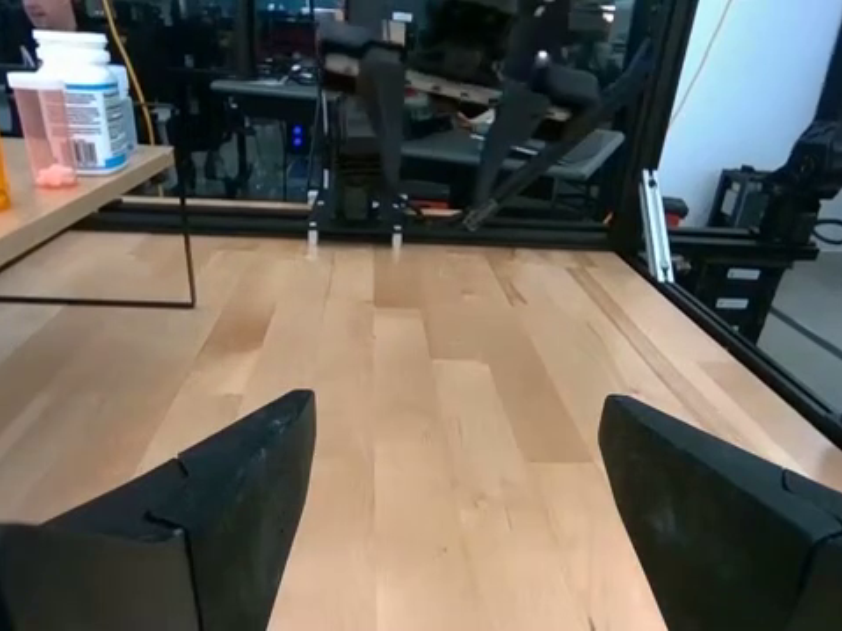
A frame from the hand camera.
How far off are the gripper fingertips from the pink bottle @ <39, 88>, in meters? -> Estimated at 0.36 m.
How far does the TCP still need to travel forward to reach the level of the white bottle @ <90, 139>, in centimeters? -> The white bottle @ <90, 139>: 31 cm.
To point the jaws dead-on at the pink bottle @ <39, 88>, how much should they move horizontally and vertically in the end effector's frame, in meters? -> Move the gripper 0.23 m left and 0.07 m up.
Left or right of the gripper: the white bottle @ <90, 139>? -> Left, that's it.
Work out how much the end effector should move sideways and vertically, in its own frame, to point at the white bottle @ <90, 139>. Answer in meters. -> It's 0.23 m left and 0.04 m up.
